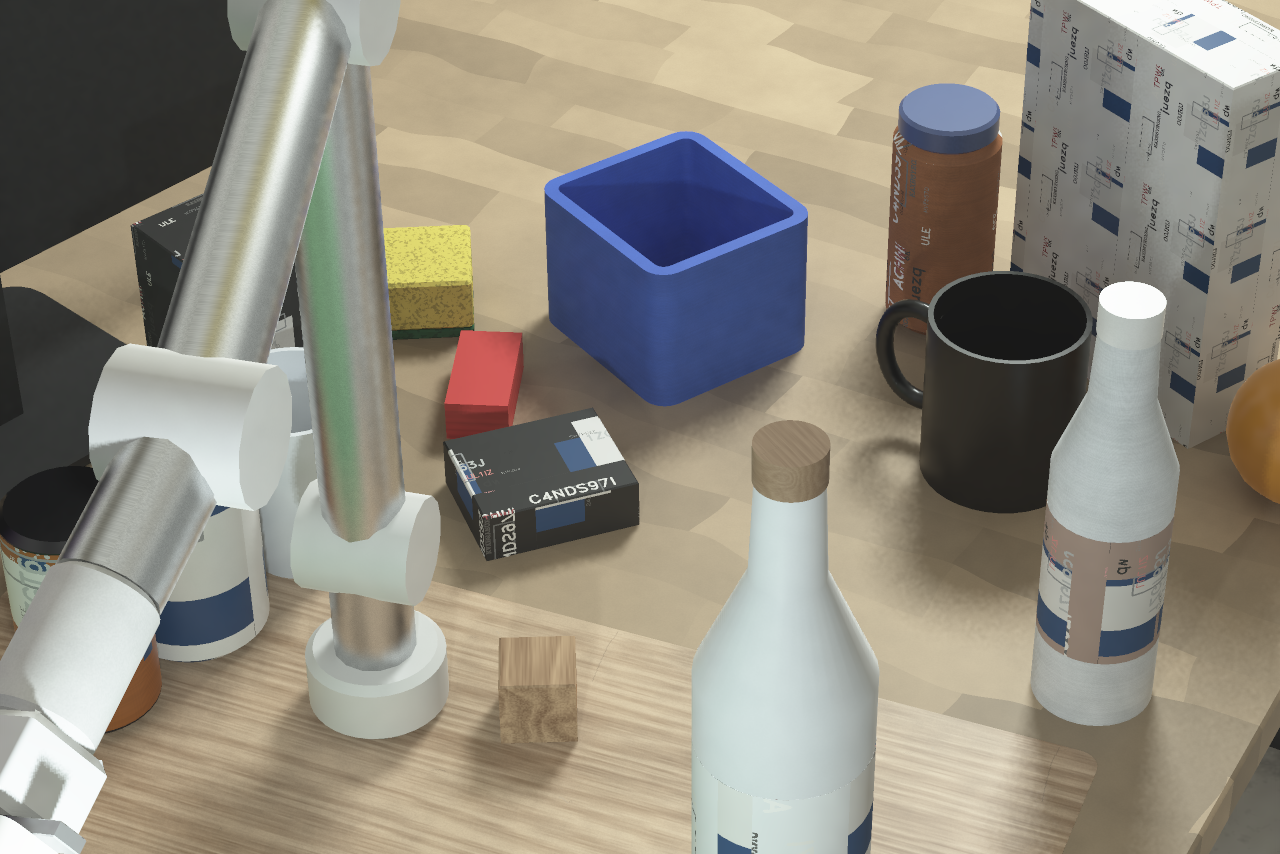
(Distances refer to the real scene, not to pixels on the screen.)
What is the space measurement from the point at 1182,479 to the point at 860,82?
45.5 cm

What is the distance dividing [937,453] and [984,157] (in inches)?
6.99

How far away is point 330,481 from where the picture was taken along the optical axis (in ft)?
4.437

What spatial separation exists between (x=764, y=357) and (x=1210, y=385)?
0.253 metres

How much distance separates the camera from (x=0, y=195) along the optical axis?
159.0 cm

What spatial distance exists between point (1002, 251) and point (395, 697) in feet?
1.790

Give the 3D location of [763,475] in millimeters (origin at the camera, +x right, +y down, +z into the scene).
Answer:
(47, 18, 1115)

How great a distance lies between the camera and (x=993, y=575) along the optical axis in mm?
1526

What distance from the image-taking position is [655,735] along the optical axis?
1.430 metres

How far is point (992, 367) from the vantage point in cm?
151.2

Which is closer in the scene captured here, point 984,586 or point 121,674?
point 121,674

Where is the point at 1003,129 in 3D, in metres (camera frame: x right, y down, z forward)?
(0.234, -0.191, 1.884)

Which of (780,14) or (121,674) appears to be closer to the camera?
(121,674)

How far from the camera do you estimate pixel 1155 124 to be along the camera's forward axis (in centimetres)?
153.4

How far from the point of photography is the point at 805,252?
1.653m

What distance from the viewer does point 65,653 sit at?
993mm

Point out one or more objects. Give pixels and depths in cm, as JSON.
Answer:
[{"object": "cube", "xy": [537, 689], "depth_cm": 140.5}, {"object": "block", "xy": [484, 382], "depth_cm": 162.7}]

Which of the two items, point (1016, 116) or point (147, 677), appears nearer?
point (147, 677)
